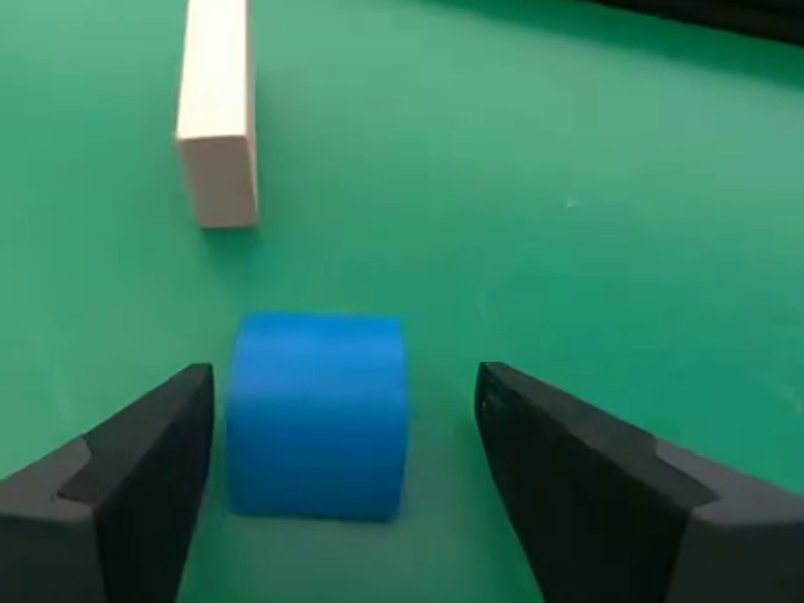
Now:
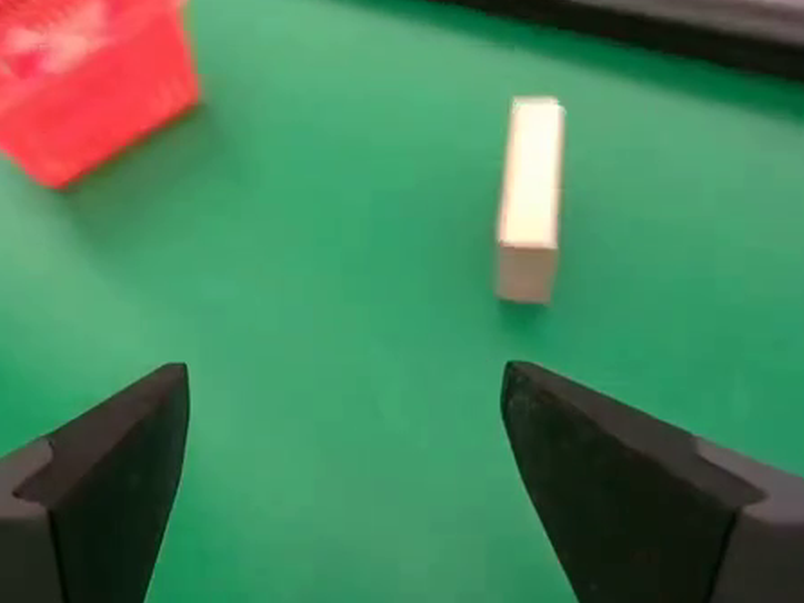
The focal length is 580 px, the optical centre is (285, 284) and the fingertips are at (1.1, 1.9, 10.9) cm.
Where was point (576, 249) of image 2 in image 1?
[282, 158]
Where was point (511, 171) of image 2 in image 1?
[188, 48]
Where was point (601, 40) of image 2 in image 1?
out of view
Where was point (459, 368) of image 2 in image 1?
[152, 325]
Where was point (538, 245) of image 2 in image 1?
[227, 135]
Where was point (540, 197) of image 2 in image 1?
[228, 75]
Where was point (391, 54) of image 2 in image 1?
out of view
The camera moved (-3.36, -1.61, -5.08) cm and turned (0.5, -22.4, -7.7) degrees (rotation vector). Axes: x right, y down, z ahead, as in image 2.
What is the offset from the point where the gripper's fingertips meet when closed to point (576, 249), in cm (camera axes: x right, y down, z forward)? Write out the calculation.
Same point in image 1: (282, 158)
Lens distortion: small
Without the rotation = (282, 158) rotated by (-0.5, 22.4, 7.7) degrees = (538, 170)
Shift in y = 170 - 249 = -79 px
Pixels from centre = 170 - 284 = -114 px
Depth = (focal length * move down - pixels from centre * move ahead) / shift = (580 * (-1.61) - (-114) * (-5.08)) / (-79) = (-933.8 - 579.12) / (-79) = -1512.92 / (-79) = 19.2 cm
Right of the camera = (x - centre x) * depth / focal length = (576 - 285) * 19.2 / 580 = 9.6 cm
Down from the camera = (y - centre y) * depth / focal length = (249 - 284) * 19.2 / 580 = -1.2 cm
Offset = (right, down, depth) - fingertips = (9.6, -1.2, 19.2) - (1.1, 1.9, 10.9) = (8.5, -3.1, 8.3) cm
Would the fingertips close on that exact spot? no
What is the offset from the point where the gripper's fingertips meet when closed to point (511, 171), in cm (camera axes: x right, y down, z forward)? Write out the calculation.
Same point in image 1: (188, 48)
Lens distortion: small
Without the rotation = (188, 48) rotated by (-0.5, 22.4, 7.7) degrees = (451, 53)
Shift in y = 53 - 171 = -118 px
Pixels from centre = 53 - 284 = -231 px
Depth = (focal length * move down - pixels from centre * move ahead) / shift = (580 * (-1.61) - (-231) * (-5.08)) / (-118) = (-933.8 - 1173.48) / (-118) = -2107.28 / (-118) = 17.9 cm
Right of the camera = (x - centre x) * depth / focal length = (511 - 285) * 17.9 / 580 = 7.0 cm
Down from the camera = (y - centre y) * depth / focal length = (171 - 284) * 17.9 / 580 = -3.5 cm
Offset = (right, down, depth) - fingertips = (7.0, -3.5, 17.9) - (1.1, 1.9, 10.9) = (5.9, -5.4, 7.0) cm
Would the fingertips close on that exact spot? no
